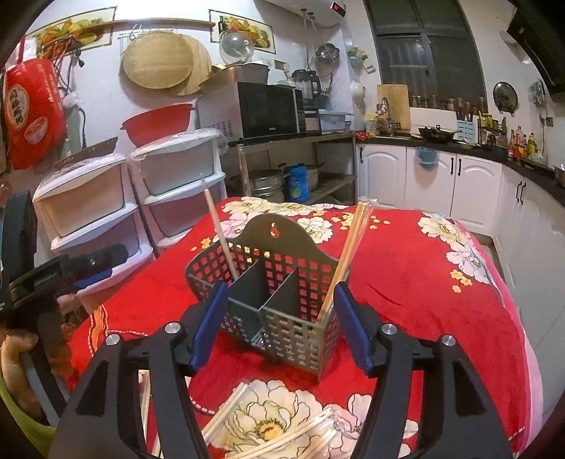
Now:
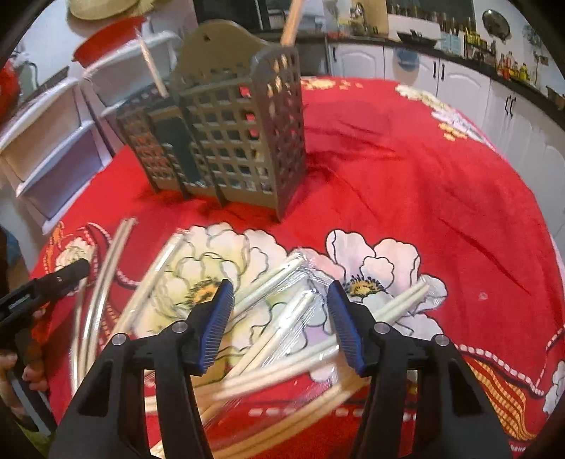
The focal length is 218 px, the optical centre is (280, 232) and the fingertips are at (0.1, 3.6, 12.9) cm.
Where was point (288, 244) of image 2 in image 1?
[323, 401]
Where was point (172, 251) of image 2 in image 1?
[241, 396]
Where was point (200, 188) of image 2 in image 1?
[259, 349]
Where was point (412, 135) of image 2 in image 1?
[425, 298]
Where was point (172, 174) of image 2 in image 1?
[237, 333]
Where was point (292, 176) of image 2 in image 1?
[331, 352]
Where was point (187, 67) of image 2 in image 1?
[253, 242]
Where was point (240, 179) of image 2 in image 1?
[295, 357]
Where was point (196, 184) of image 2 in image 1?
[257, 346]
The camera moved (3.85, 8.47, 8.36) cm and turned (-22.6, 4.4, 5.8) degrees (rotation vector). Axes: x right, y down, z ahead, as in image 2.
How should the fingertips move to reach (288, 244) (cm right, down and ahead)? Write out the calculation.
In image 1: (323, 401)
Lens distortion: too large to triangulate
Estimated depth ≈ 14.9 cm
Right of the camera = (x - centre x) × depth / focal length = (288 - 280) × 14.9 / 218 = 0.5 cm
Down from the camera = (y - centre y) × depth / focal length = (244 - 232) × 14.9 / 218 = 0.8 cm
From the fingertips = (right, down, depth) - fingertips = (0.5, 0.8, 14.9) - (0.1, 3.6, 12.9) = (0.4, -2.8, 2.0) cm
Between the fingers? no
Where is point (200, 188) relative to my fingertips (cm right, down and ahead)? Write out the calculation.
In image 1: (259, 349)
Lens distortion: too large to triangulate
Estimated depth ≈ 18.9 cm
Right of the camera ≈ -7.4 cm
Down from the camera ≈ -4.0 cm
From the fingertips = (right, down, depth) - fingertips = (-7.4, -4.0, 18.9) - (0.1, 3.6, 12.9) = (-7.5, -7.6, 6.0) cm
Between the fingers? no
